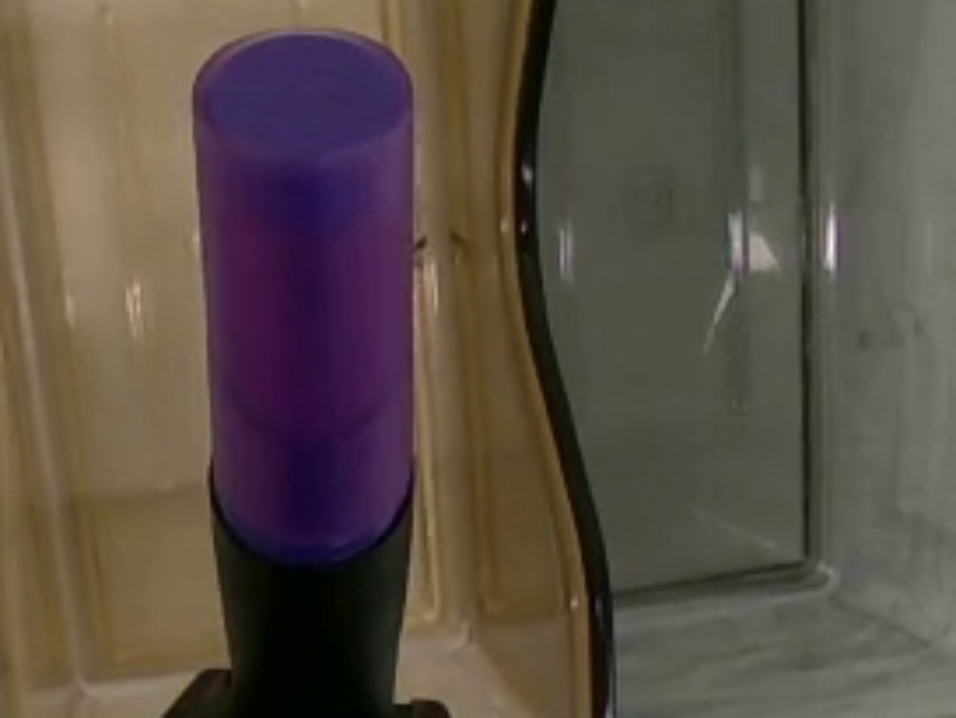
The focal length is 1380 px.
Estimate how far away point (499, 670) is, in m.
0.232
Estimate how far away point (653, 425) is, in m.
0.250
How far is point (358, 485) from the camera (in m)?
0.102
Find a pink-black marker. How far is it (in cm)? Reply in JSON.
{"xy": [302, 138], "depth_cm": 8.5}
